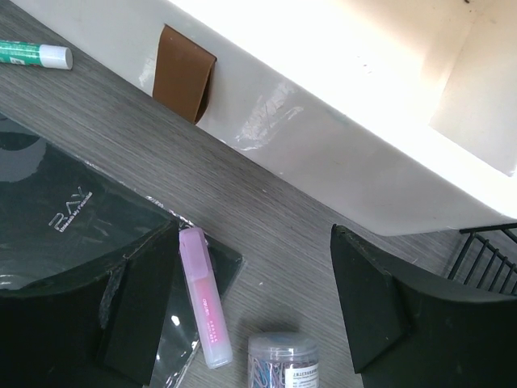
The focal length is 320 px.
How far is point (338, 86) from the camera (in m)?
0.10
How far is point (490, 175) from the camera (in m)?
0.10
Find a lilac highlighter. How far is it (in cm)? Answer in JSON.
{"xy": [203, 300], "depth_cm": 26.7}
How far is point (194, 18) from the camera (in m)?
0.09
